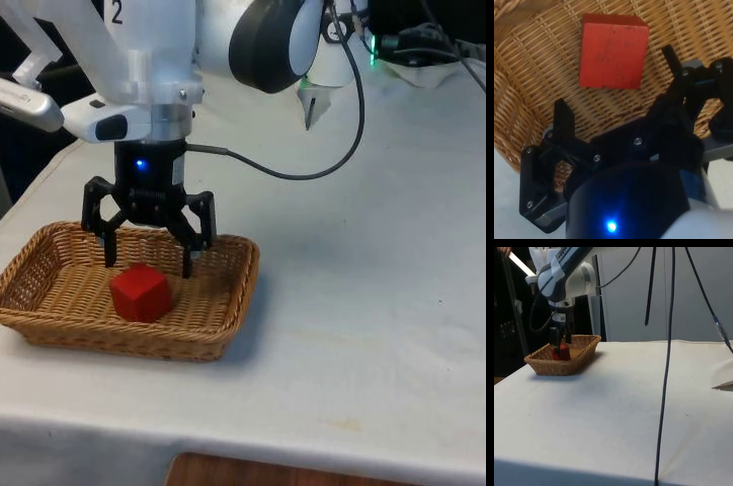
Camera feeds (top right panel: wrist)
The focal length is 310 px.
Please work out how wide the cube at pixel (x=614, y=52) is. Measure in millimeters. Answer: about 50 mm
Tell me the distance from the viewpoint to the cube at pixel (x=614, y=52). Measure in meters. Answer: about 0.24 m
